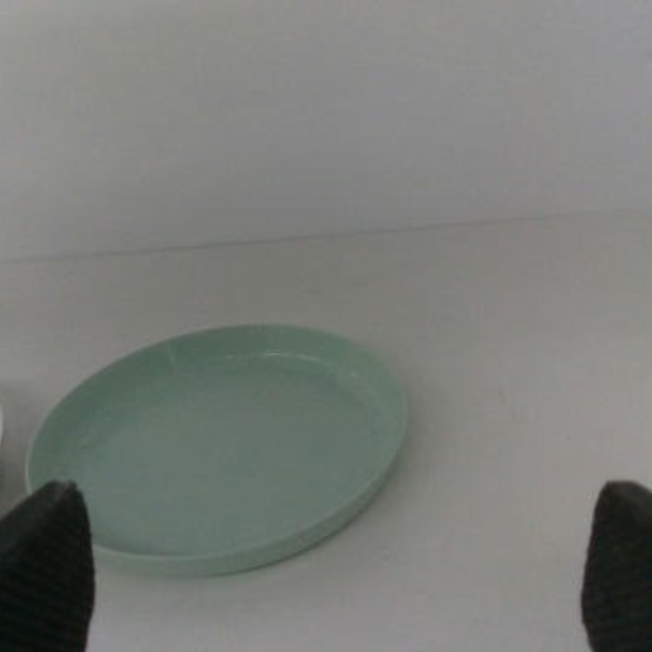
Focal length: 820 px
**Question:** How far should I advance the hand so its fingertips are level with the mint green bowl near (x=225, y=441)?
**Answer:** approx. 10.4 in

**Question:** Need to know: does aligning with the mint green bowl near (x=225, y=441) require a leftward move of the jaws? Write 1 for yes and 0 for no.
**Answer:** 1

